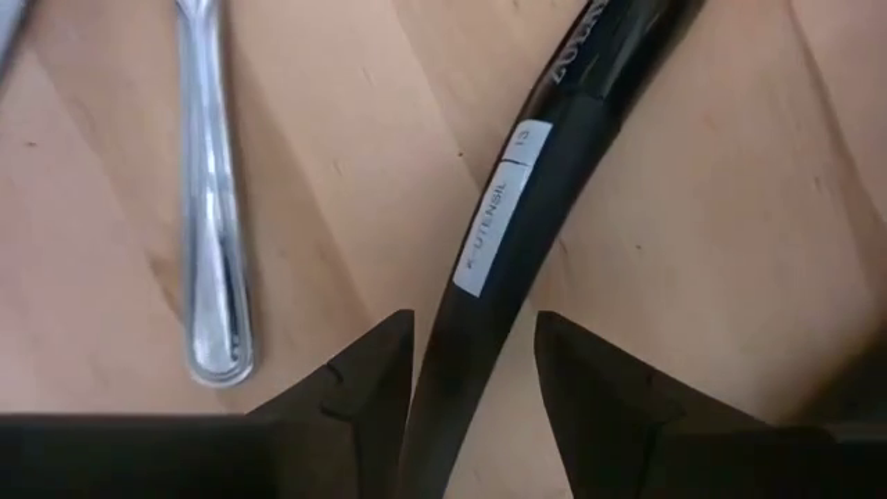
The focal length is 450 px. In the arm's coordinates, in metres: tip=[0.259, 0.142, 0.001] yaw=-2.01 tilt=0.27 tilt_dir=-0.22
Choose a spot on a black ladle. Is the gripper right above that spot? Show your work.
Black ladle: at (516, 229)
Where the gripper would land: (482, 328)
Error right in the image ≈ 0.006 m
Error up in the image ≈ 0.025 m
Image right, in the arm's axes = (cos(yaw), sin(yaw)) = (cos(-2.01), sin(-2.01)) = (-0.425, -0.905)
Image up, in the arm's axes = (-sin(yaw), cos(yaw)) = (0.905, -0.425)
Move = error right × image right + error up × image up = 0.006 × (-0.425, -0.905) + 0.025 × (0.905, -0.425) = (0.020, -0.016) m
New position = tip + move = (0.259, 0.142) + (0.020, -0.016) = (0.279, 0.126) m
Length of the move = √(0.020² + (-0.016)²) = 0.026 m
Lined up (within 0.02 m)? 0.026 ≥ 0.02, so no
